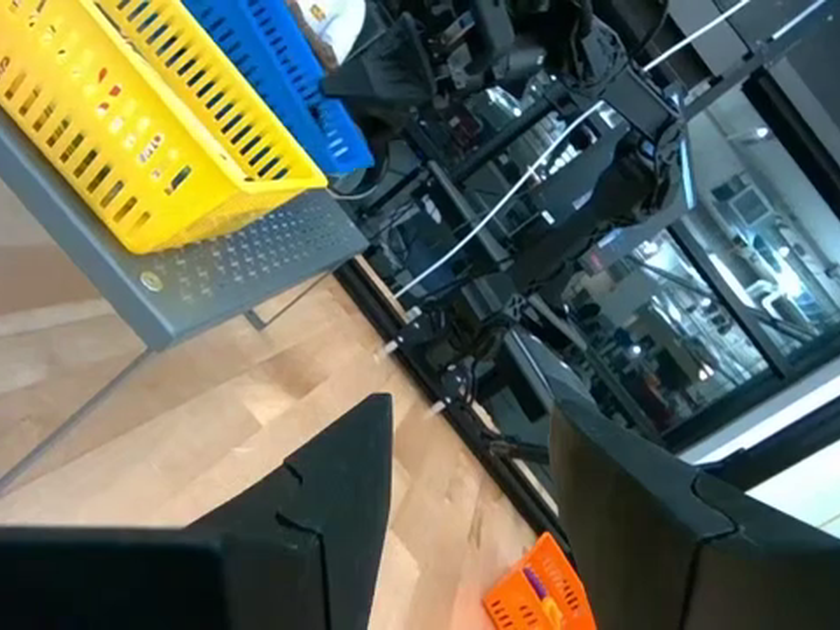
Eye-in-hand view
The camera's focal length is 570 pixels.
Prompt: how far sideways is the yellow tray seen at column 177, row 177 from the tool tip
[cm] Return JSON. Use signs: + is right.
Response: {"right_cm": -9}

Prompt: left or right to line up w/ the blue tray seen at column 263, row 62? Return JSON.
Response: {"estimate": "left"}

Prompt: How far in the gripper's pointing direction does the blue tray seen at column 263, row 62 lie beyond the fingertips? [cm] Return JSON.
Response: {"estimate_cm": 30}

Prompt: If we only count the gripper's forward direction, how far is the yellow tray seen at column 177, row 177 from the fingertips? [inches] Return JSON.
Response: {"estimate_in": 4}

